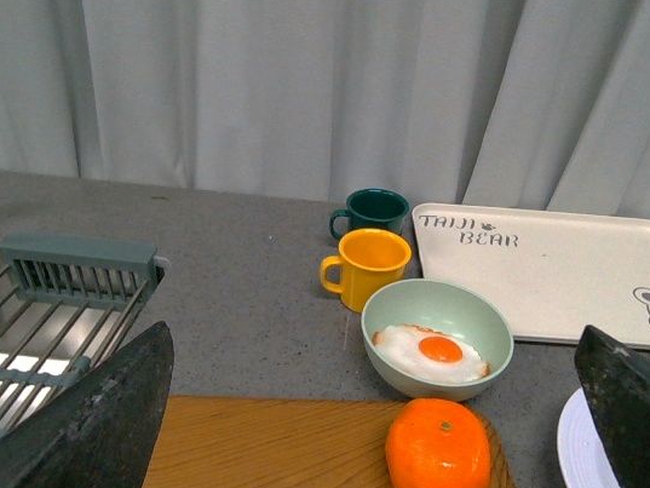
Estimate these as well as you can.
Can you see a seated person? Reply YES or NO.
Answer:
NO.
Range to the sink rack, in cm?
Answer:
57 cm.
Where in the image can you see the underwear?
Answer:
I'd need a view that shows the underwear, and this one doesn't.
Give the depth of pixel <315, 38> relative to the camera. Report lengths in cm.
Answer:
61 cm.
